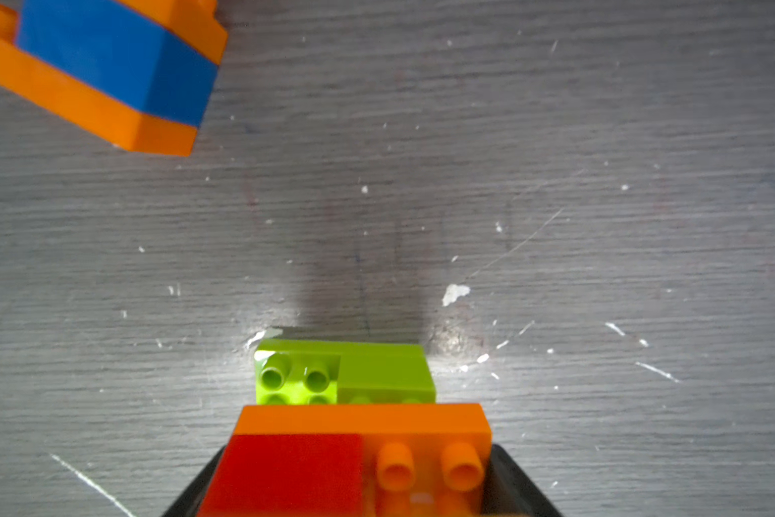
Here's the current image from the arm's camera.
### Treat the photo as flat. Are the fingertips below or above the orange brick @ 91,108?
below

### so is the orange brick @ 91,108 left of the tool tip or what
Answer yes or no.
yes

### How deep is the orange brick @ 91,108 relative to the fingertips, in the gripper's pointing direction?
about 2.5 centimetres

